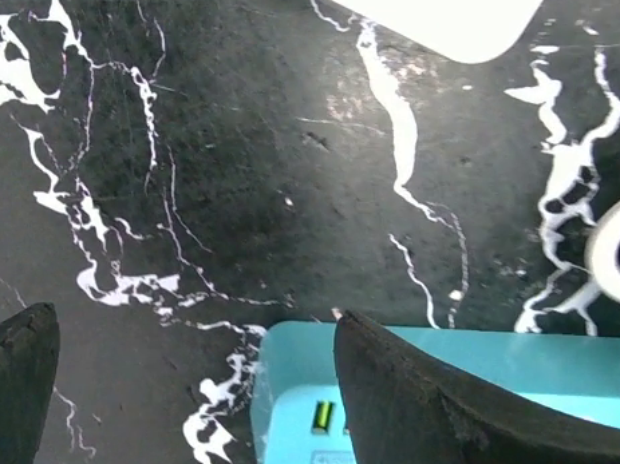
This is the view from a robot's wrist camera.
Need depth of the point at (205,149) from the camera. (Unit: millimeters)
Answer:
The depth is 158 millimeters.
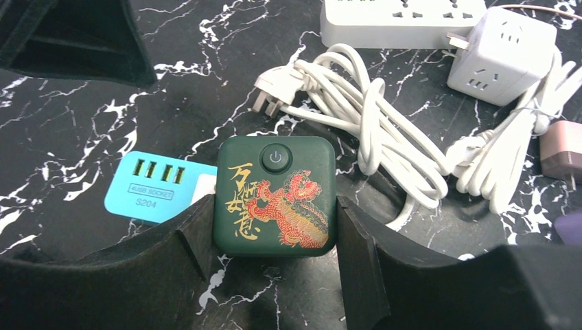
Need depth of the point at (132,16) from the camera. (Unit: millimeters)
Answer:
The depth is 142 millimeters.
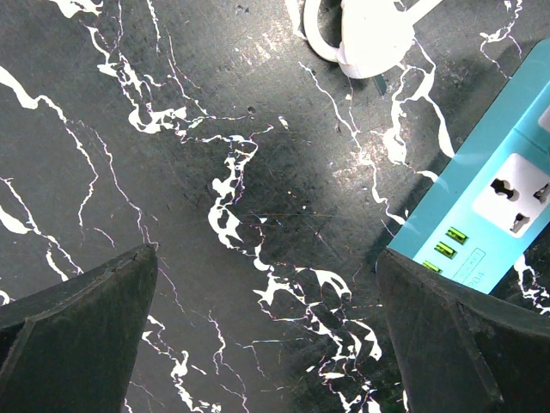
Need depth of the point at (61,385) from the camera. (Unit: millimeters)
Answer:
The depth is 82 millimeters.
